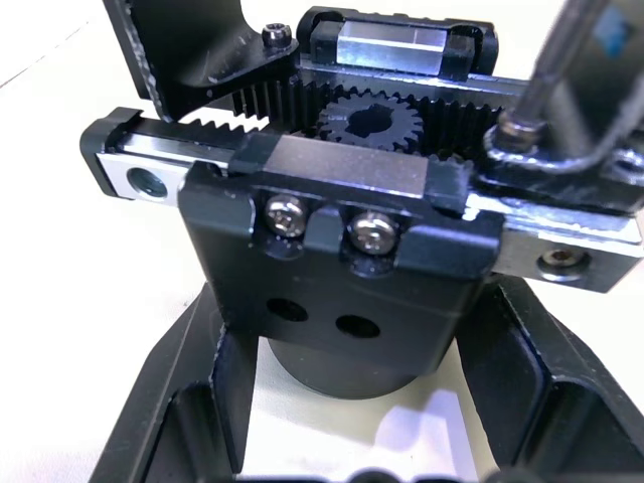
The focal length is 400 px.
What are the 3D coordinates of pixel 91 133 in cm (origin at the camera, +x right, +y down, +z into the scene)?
(-3.5, -1.7, 6.0)

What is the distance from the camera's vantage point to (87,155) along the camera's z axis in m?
0.06

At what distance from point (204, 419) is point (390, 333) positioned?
0.03 m

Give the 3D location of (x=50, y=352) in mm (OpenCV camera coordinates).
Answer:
(-66, 27, 97)

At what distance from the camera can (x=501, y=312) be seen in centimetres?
6.8

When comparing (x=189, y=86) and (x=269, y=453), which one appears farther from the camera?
(x=269, y=453)

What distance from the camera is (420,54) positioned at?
6.8cm

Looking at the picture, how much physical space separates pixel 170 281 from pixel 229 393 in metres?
0.05

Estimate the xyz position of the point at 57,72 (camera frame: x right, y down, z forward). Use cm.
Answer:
(-12.4, -8.2, 18.7)

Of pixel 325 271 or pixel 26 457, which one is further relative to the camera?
pixel 26 457

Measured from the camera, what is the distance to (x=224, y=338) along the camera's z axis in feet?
0.21

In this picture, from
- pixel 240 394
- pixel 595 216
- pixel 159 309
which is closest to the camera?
pixel 595 216

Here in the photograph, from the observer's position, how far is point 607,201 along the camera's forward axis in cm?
4.8

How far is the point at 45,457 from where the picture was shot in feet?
0.27

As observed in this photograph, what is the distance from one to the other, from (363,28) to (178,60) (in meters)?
0.03

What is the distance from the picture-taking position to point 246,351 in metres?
0.07

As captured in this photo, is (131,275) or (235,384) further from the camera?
(131,275)

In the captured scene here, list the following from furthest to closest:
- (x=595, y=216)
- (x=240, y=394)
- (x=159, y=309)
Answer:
(x=159, y=309) → (x=240, y=394) → (x=595, y=216)

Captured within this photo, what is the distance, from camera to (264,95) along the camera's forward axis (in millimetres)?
71

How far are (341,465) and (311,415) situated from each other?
1.2cm

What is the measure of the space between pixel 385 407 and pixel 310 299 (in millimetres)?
50

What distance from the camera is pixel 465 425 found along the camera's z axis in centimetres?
8.7
